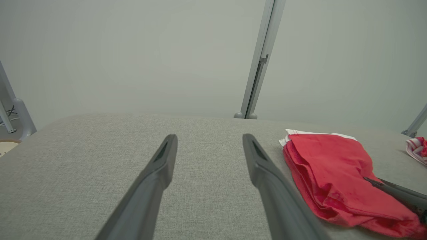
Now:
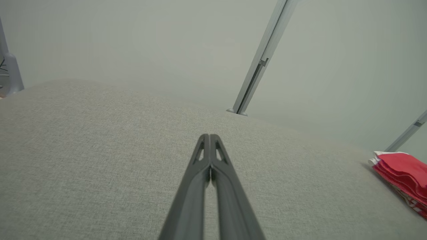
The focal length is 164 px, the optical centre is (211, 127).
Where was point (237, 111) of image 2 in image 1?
[245, 114]
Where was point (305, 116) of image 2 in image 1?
[317, 106]
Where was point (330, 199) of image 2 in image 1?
hidden
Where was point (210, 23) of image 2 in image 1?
[202, 31]
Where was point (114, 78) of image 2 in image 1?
[119, 104]
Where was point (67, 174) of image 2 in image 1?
[80, 226]
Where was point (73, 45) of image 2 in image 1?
[74, 79]
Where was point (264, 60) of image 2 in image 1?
[264, 57]
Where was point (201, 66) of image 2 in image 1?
[201, 76]
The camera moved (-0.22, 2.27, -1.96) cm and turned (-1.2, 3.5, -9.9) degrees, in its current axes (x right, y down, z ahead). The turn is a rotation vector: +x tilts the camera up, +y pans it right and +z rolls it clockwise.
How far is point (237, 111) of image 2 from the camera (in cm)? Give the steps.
In image 1: (245, 114)
Lens distortion: small
Without the rotation = (245, 114) rotated by (1.2, -3.5, 9.9) degrees = (237, 116)
Shift in y = 116 - 111 = 5 px, too small to triangulate
Depth by eye ≈ 82.8 cm
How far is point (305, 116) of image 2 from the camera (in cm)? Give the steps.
In image 1: (317, 106)
Lens distortion: small
Without the rotation = (317, 106) rotated by (1.2, -3.5, 9.9) degrees = (306, 120)
Shift in y = 120 - 116 = 4 px, too small to triangulate
Depth by eye ≈ 85.6 cm
